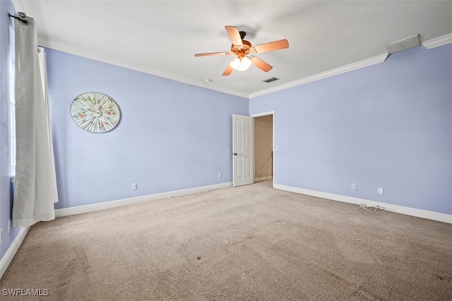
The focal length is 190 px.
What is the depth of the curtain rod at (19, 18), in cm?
193.4
